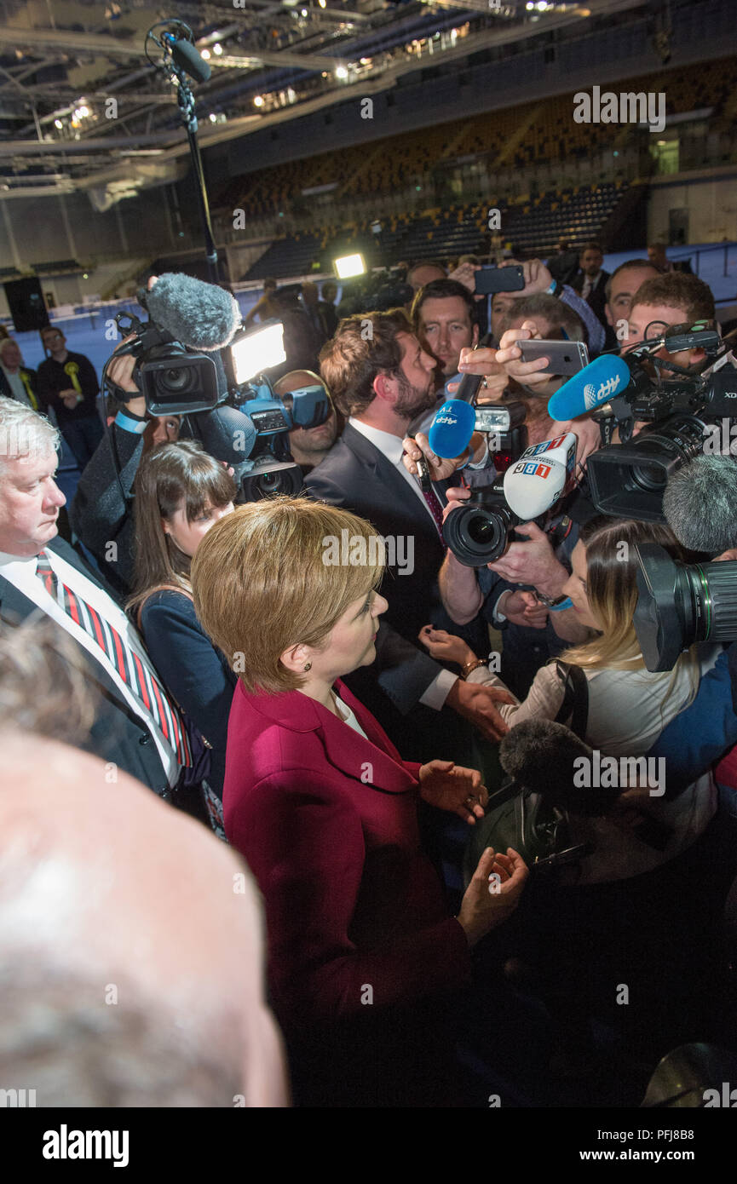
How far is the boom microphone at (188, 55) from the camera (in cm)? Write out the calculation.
Edge pixels: (168, 27), (200, 84)
Real size parallel to the image plane ≈ 20.1 cm
Size in the image = sqrt((200 - 168)^2 + (84 - 27)^2) = 65 px
Focal length ≈ 690 px
Depth = focal length * real size / size in the image = 690 * 20.1 / 65 = 213.4 cm
